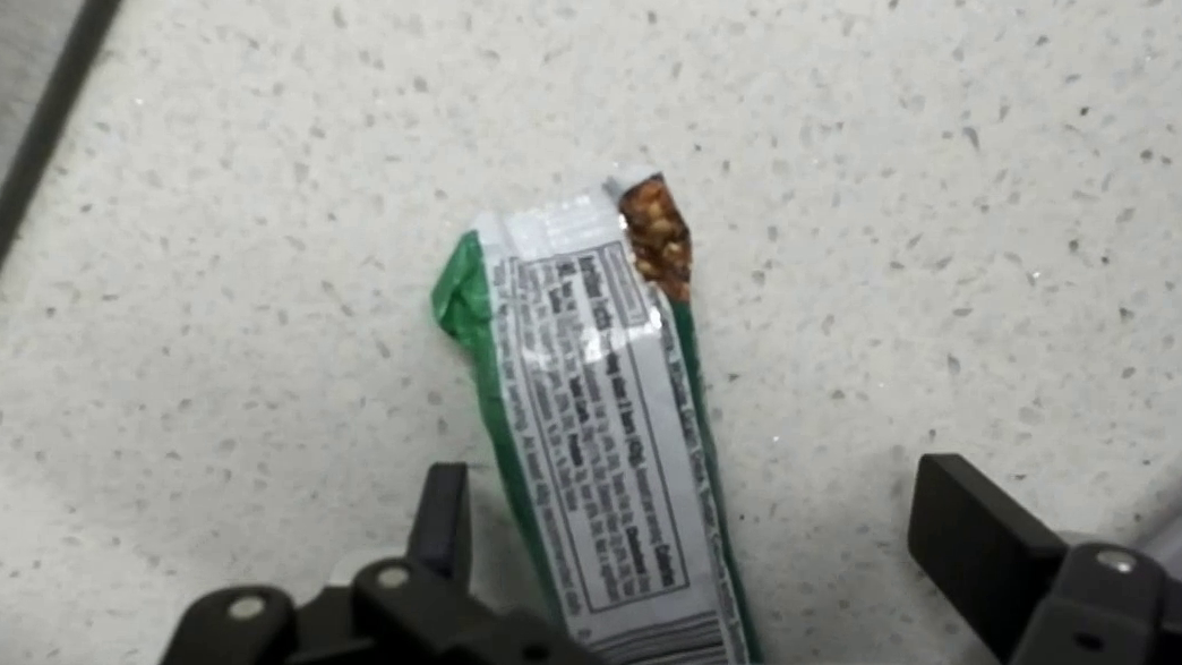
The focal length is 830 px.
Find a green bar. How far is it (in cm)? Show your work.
Position in the image: (608, 453)
Opposite edges: (494, 450), (705, 414)
Size in pixels = sqrt((705 - 494)**2 + (450 - 414)**2) = 214 px
Actual size ~ 3.8 cm
Depth = focal length * actual size / size in pixels = 830 * 3.8 / 214 = 14.7 cm
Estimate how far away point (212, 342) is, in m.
0.173
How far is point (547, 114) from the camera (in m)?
0.157
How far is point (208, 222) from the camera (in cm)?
16.7
